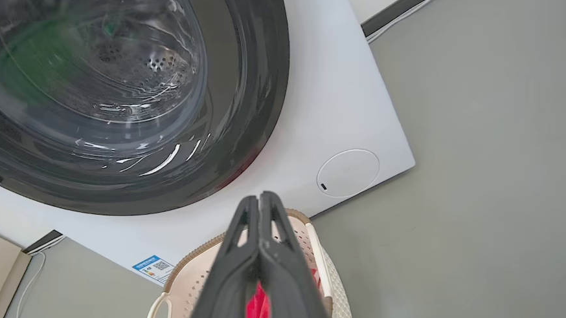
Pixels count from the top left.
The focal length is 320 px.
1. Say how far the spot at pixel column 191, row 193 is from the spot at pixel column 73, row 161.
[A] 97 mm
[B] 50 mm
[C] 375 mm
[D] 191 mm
[D] 191 mm
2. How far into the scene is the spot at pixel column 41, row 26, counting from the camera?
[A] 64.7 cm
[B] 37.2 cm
[B] 37.2 cm
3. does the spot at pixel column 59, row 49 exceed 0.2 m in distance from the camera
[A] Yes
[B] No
[A] Yes
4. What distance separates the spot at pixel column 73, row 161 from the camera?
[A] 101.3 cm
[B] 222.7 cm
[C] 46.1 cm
[C] 46.1 cm
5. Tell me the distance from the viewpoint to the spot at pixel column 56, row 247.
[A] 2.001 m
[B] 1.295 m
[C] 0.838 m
[B] 1.295 m
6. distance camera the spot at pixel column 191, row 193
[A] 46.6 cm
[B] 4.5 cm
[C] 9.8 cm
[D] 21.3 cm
[A] 46.6 cm
